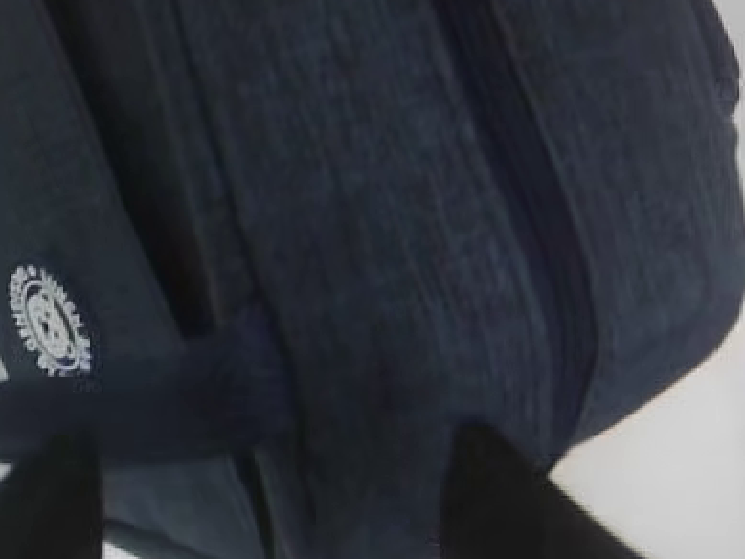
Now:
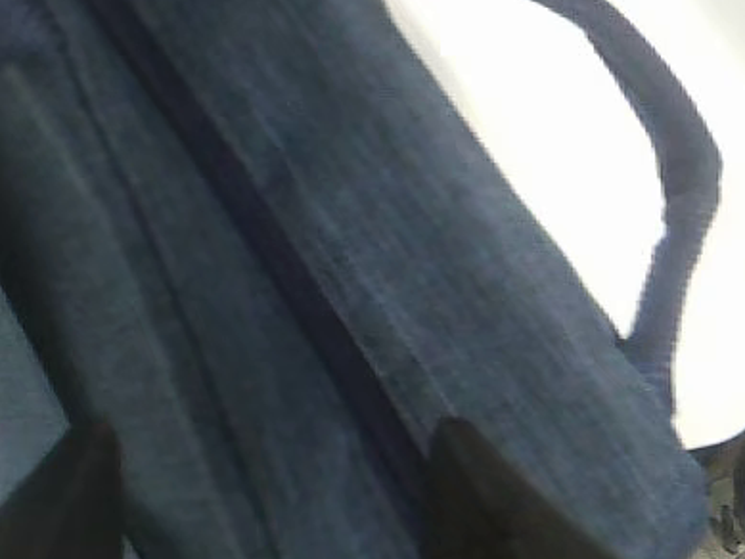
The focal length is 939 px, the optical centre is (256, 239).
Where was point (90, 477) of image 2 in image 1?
on the gripper
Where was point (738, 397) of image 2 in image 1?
out of view
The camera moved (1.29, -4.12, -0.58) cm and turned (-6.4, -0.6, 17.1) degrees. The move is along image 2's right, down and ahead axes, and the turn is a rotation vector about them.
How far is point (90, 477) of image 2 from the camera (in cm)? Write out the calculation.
In image 1: it moves with the camera, so can't triangulate
Depth by eye ≈ 10.2 cm
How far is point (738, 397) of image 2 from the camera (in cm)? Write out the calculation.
In image 1: out of view, so can't triangulate
Depth by eye ≈ 43.3 cm
